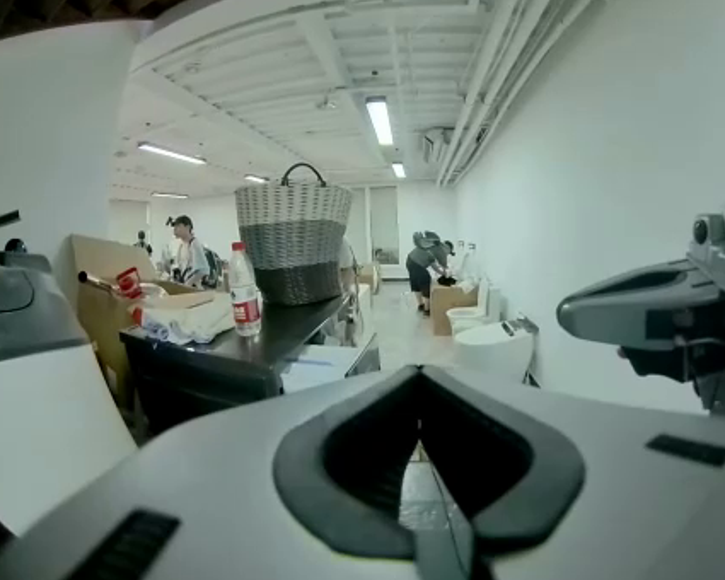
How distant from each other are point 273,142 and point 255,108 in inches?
43.79

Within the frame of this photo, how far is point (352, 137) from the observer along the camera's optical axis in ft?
11.38

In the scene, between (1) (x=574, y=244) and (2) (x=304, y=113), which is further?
(2) (x=304, y=113)

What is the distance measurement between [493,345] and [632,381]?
1100mm

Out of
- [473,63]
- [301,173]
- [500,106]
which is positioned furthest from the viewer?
[301,173]

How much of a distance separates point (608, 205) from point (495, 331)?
55.63 inches

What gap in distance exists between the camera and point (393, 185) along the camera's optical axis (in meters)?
4.82

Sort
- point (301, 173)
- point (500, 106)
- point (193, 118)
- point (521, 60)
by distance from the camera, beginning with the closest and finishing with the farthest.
1. point (521, 60)
2. point (500, 106)
3. point (193, 118)
4. point (301, 173)

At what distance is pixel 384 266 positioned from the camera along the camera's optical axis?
5024mm

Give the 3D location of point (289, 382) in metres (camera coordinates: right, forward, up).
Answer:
(-0.156, 0.549, -0.197)

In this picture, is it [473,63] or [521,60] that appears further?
[473,63]

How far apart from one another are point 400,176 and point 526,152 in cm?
301.4

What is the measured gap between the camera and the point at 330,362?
605mm

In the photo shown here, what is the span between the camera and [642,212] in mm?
648

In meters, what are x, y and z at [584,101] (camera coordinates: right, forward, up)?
(1.196, 0.831, 1.005)

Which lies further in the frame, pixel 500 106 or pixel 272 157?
pixel 272 157

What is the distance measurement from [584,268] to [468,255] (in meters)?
2.76

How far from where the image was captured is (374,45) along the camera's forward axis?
1470 millimetres

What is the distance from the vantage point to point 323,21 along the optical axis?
3.899 ft

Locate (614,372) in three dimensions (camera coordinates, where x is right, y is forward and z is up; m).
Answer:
(1.193, 0.898, -0.480)

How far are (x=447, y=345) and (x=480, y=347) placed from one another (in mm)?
965

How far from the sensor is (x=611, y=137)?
0.72 meters

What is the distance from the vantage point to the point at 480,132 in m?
2.70
